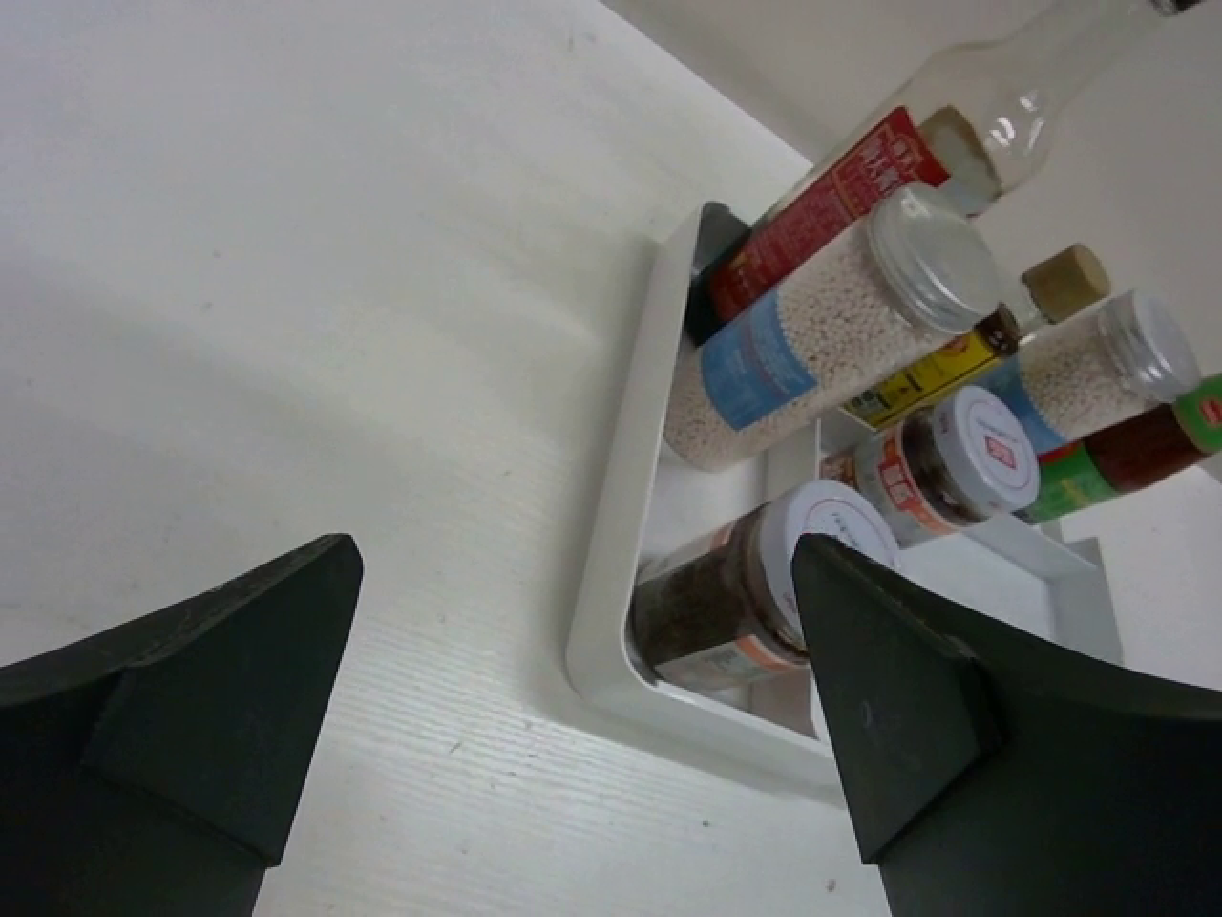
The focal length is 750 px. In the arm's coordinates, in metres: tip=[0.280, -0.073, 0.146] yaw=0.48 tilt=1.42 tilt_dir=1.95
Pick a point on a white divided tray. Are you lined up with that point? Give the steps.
White divided tray: at (1012, 572)
Going straight down, the gripper lands at: (367, 686)
Offset right in the picture ≈ 0.406 m
Offset up in the picture ≈ 0.120 m
Picture right, in the arm's axes = (cos(yaw), sin(yaw)) = (cos(0.48), sin(0.48)) = (0.887, 0.462)
Picture up, in the arm's axes = (-sin(yaw), cos(yaw)) = (-0.462, 0.887)
Move = offset right × picture right + offset up × picture up = 0.406 × (0.887, 0.462) + 0.120 × (-0.462, 0.887) = (0.305, 0.294) m
Target = tip + move = (0.280, -0.073) + (0.305, 0.294) = (0.585, 0.221) m
Length of the move = √(0.305² + 0.294²) = 0.424 m
Lined up (within 0.02 m)? 0.424 ≥ 0.02, so no
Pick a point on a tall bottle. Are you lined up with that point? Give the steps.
Tall bottle: at (965, 128)
Going straight down, the gripper lands at: (367, 686)
Offset right in the picture ≈ 0.147 m
Offset up in the picture ≈ 0.193 m
Picture right, in the arm's axes = (cos(yaw), sin(yaw)) = (cos(0.48), sin(0.48)) = (0.887, 0.462)
Picture up, in the arm's axes = (-sin(yaw), cos(yaw)) = (-0.462, 0.887)
Move = offset right × picture right + offset up × picture up = 0.147 × (0.887, 0.462) + 0.193 × (-0.462, 0.887) = (0.041, 0.239) m
Target = tip + move = (0.280, -0.073) + (0.041, 0.239) = (0.321, 0.166) m
Length of the move = √(0.041² + 0.239²) = 0.242 m
Lined up (within 0.02 m)? 0.242 ≥ 0.02, so no
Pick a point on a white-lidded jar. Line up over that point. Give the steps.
White-lidded jar: at (957, 467)
Going straight down, the gripper lands at: (367, 686)
Offset right in the picture ≈ 0.215 m
Offset up in the picture ≈ 0.102 m
Picture right, in the arm's axes = (cos(yaw), sin(yaw)) = (cos(0.48), sin(0.48)) = (0.887, 0.462)
Picture up, in the arm's axes = (-sin(yaw), cos(yaw)) = (-0.462, 0.887)
Move = offset right × picture right + offset up × picture up = 0.215 × (0.887, 0.462) + 0.102 × (-0.462, 0.887) = (0.144, 0.190) m
Target = tip + move = (0.280, -0.073) + (0.144, 0.190) = (0.424, 0.117) m
Length of the move = √(0.144² + 0.190²) = 0.238 m
Lined up to begin with (within 0.02 m)? 0.238 ≥ 0.02, so no
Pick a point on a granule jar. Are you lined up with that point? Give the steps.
Granule jar: at (905, 281)
Going straight down, the gripper lands at: (367, 686)
Offset right in the picture ≈ 0.125 m
Offset up in the picture ≈ 0.125 m
Picture right, in the arm's axes = (cos(yaw), sin(yaw)) = (cos(0.48), sin(0.48)) = (0.887, 0.462)
Picture up, in the arm's axes = (-sin(yaw), cos(yaw)) = (-0.462, 0.887)
Move = offset right × picture right + offset up × picture up = 0.125 × (0.887, 0.462) + 0.125 × (-0.462, 0.887) = (0.053, 0.169) m
Target = tip + move = (0.280, -0.073) + (0.053, 0.169) = (0.333, 0.096) m
Length of the move = √(0.053² + 0.169²) = 0.177 m
Lined up (within 0.02 m)? 0.177 ≥ 0.02, so no
